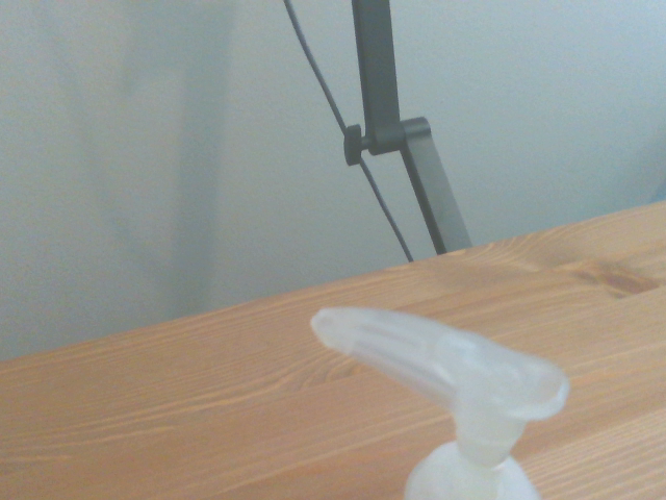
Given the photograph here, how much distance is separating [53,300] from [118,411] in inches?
21.84

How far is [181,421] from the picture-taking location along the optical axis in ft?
1.079

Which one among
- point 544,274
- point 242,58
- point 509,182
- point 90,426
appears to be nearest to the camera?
point 90,426

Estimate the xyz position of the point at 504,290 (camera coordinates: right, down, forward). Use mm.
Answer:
(114, 21, 413)

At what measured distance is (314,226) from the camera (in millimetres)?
907

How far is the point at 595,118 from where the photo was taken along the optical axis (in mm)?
978

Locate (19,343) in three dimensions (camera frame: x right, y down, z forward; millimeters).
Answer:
(-414, 114, 847)

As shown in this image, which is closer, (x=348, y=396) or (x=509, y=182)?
(x=348, y=396)

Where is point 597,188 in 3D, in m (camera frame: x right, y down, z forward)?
(0.449, -0.117, 1.065)

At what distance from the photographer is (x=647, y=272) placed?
1.399 ft

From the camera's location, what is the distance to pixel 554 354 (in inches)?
14.32

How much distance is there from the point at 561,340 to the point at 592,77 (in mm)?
688

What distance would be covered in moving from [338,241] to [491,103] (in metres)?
0.292

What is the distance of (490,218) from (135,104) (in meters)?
0.574

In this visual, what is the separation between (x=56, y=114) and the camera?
70.0cm

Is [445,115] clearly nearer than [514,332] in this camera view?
No

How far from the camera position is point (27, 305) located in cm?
82.0

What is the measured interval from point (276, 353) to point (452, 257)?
15.1 centimetres

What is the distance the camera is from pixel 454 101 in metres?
0.870

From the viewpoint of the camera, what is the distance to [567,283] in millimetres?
417

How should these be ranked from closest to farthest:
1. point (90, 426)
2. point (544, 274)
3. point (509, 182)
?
point (90, 426)
point (544, 274)
point (509, 182)

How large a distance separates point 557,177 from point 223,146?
0.550 meters

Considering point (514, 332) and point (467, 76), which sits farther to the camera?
point (467, 76)
